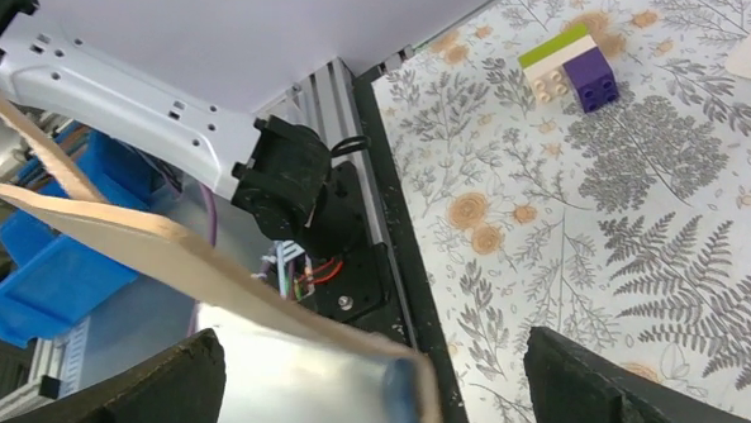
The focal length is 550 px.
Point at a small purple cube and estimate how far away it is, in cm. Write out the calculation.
Pixel: (586, 69)
Edges: (580, 55), (604, 104)
Size in the image = √((604 − 580)² + (104 − 55)²) = 55 px
Real size ≈ 4.8 cm
Distance = focal length × real size ÷ size in the image = 550 × 4.8 ÷ 55 = 48.0 cm
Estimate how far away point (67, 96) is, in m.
0.41
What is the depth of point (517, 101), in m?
0.54
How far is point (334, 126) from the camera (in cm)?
67.9
